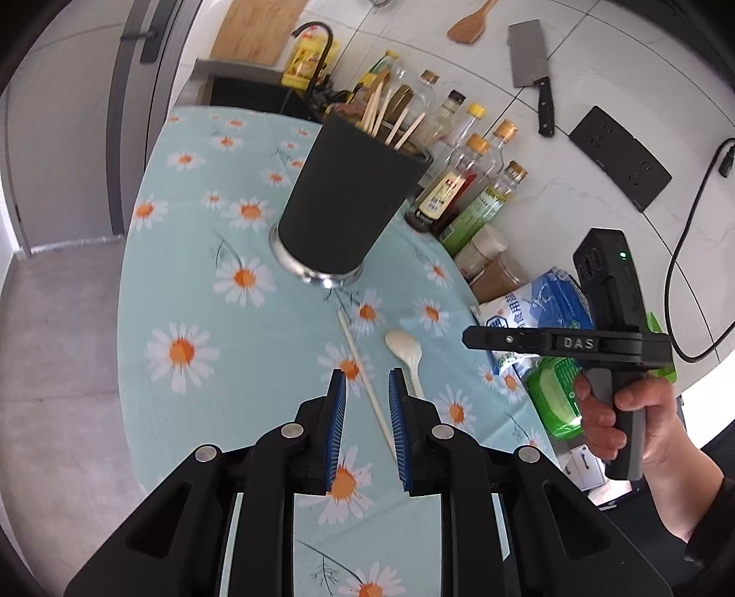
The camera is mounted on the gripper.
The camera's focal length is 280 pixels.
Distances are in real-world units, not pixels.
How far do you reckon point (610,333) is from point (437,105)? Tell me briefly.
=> 60.4 cm or so.
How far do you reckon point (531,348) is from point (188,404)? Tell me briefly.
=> About 25.0 cm, straight-line.
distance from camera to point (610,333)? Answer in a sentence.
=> The camera is 13.6 cm from point (610,333).
